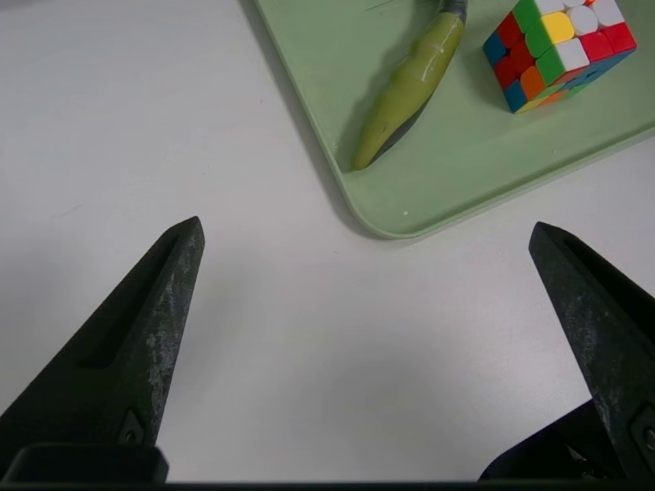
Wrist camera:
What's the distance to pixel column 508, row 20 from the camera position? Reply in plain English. It's roughly 27.7 cm from the lens.
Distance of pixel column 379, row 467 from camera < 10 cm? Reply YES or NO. NO
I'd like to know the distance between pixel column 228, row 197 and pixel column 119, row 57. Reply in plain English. 11.0 cm
